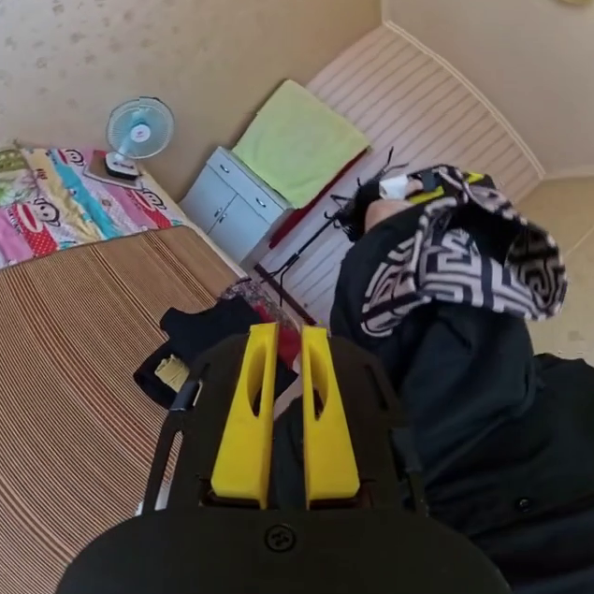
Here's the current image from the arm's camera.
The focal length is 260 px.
- the surface at <183, 300> distance from lens: 1.0 metres
- farther target (the surface at <259, 103>, the surface at <81, 280>): The surface at <259, 103>
- the surface at <248, 260> distance to camera: 2.5 metres
- farther from camera (the surface at <249, 237> vs the surface at <77, 248>): The surface at <249, 237>
- Euclidean distance the surface at <77, 248> to the surface at <81, 280>: 0.2 metres
- the surface at <219, 166> depth from viewpoint: 2.3 metres
- the surface at <248, 260> → the surface at <259, 103> length: 1.6 metres
